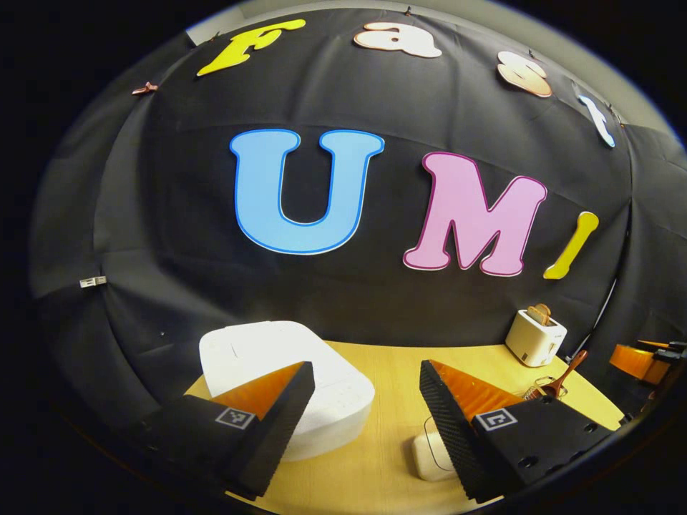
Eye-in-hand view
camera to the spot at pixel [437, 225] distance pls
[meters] 0.477 meters
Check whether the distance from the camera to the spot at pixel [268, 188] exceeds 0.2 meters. yes
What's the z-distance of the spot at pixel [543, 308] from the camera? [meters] 0.543 meters
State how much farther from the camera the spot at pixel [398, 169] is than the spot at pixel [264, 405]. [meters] 0.349 meters
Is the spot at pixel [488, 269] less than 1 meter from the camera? yes
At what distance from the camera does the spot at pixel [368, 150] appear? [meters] 0.420 meters
